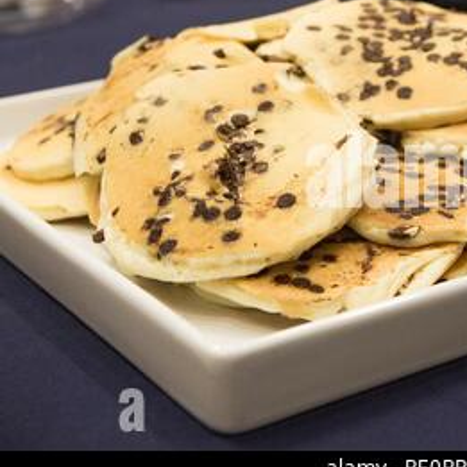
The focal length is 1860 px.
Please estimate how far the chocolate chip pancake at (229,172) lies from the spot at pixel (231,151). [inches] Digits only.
0.5
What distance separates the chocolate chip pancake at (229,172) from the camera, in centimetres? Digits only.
73.8
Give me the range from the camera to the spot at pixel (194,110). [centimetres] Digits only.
76.9
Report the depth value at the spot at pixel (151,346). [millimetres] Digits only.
683
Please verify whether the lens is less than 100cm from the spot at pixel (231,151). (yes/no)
Yes.
